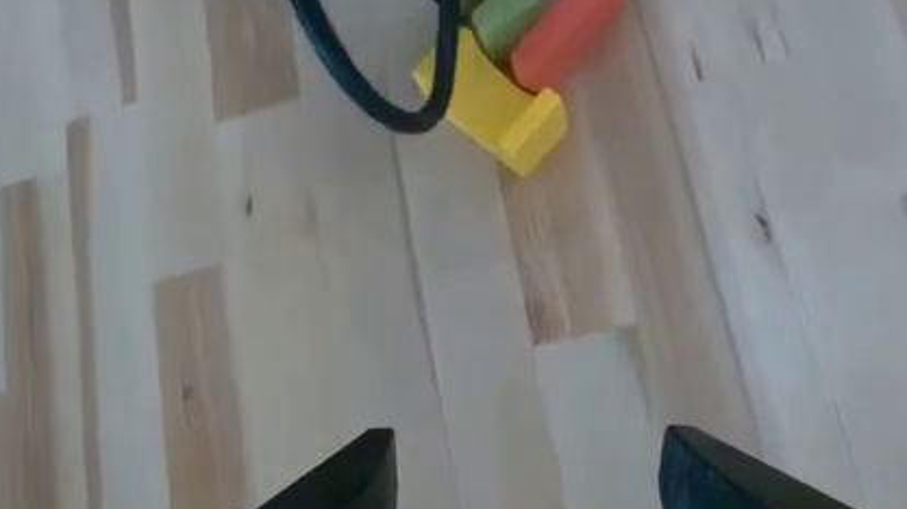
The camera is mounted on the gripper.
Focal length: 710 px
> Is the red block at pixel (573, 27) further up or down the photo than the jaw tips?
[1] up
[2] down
[1] up
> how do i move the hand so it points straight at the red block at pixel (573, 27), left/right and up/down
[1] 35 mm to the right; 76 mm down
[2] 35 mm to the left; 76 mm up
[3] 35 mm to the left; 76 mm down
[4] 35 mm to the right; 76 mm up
[4] 35 mm to the right; 76 mm up
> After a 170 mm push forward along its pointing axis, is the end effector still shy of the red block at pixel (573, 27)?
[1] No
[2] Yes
[2] Yes
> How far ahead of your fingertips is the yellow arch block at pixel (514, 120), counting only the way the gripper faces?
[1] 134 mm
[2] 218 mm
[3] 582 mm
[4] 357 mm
[2] 218 mm
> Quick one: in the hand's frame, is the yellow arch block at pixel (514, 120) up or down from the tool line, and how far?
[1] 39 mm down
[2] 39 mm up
[2] 39 mm up
